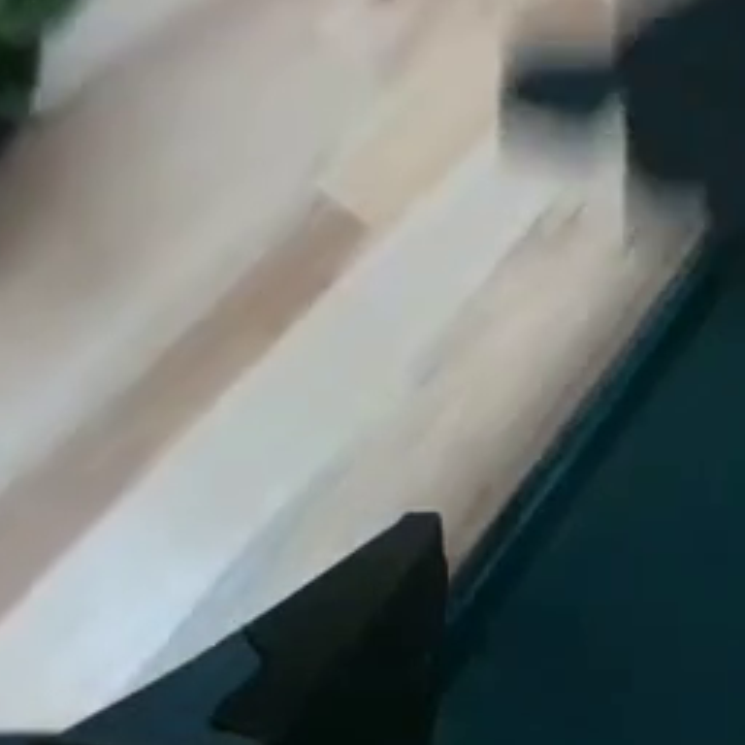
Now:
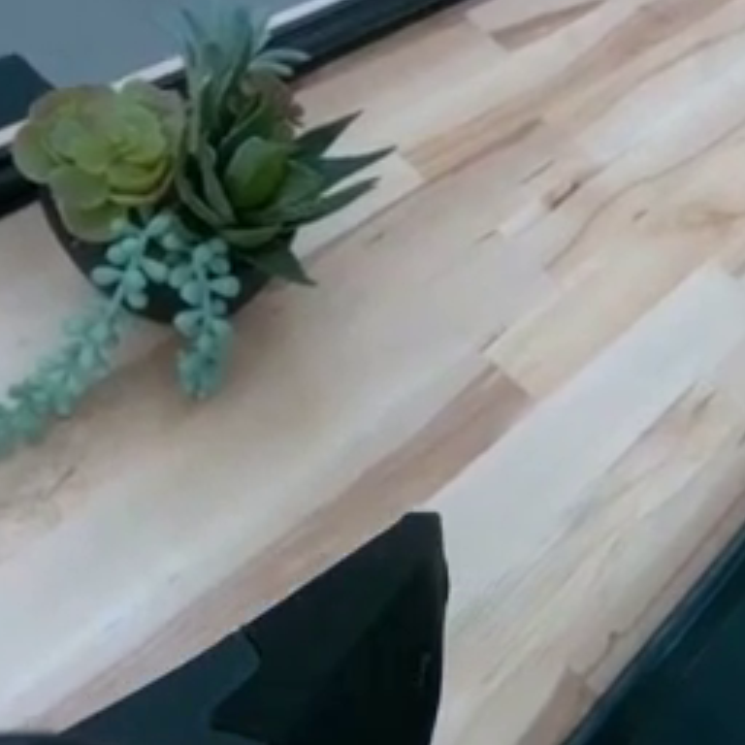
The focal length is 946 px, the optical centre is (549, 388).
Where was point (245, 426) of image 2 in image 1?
[24, 300]
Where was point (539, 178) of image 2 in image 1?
out of view
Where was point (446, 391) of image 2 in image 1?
[268, 231]
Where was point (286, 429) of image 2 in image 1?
[75, 298]
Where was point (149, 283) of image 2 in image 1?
out of view
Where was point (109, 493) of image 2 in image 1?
out of view
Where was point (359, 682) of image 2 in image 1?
on the gripper
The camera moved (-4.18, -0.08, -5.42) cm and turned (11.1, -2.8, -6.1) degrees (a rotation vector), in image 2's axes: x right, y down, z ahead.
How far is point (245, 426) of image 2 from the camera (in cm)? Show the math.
Match in image 1: (24, 300)
Lens distortion: small
Without the rotation = (24, 300) rotated by (-11.1, 2.8, 6.1) degrees = (87, 432)
Shift in x = 87 − 245 = -158 px
Pixels from centre = 87 − 549 = -462 px
Depth = (focal length × move right − pixels from centre × move ahead) / shift = (946 × (-4.18) − (-462) × (-5.42)) / (-158) = (-3954.28 − 2504.04) / (-158) = -6458.32 / (-158) = 40.9 cm
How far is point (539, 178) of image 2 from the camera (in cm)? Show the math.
Match in image 1: out of view, so can't triangulate
Depth ≈ 52.7 cm
